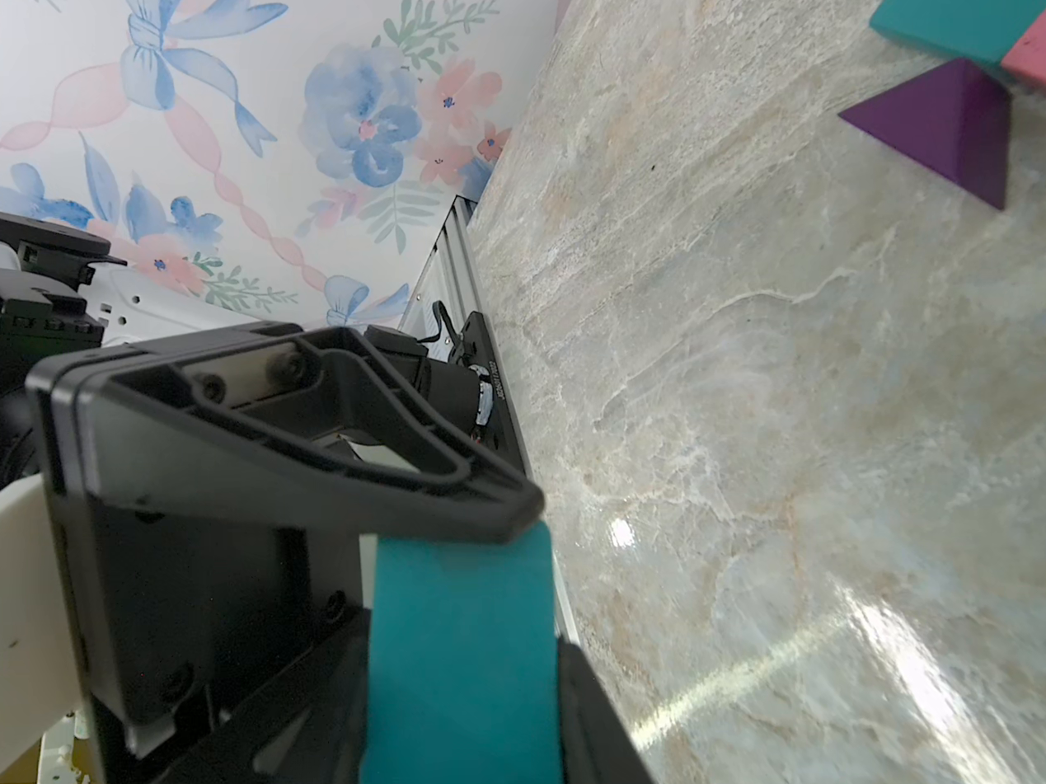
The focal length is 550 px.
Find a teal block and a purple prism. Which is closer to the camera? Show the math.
Teal block: pixel (463, 768), depth ≈ 7.7 cm
Purple prism: pixel (941, 119), depth ≈ 18.1 cm
Depths: 7.7 < 18.1
Closer to the camera: teal block
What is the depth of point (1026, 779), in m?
0.153
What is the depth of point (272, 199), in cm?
67.8
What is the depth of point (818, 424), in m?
0.227
